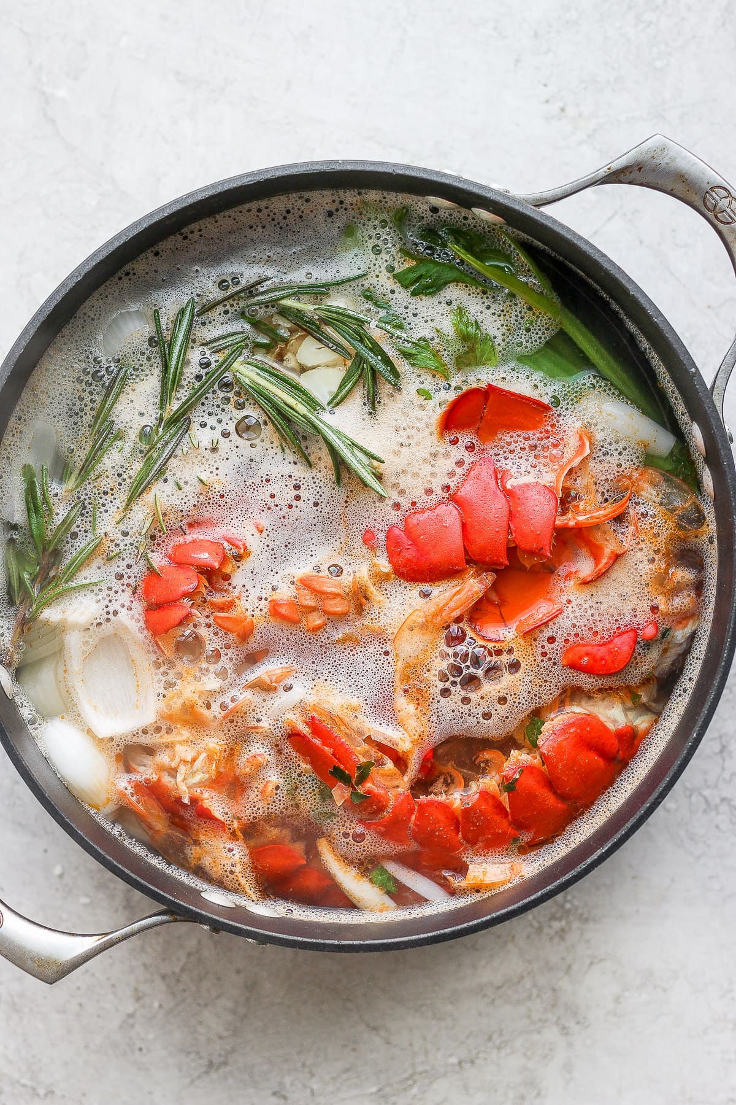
the rosemary sprig @ <278, 291> depth (from camera) - 493 mm
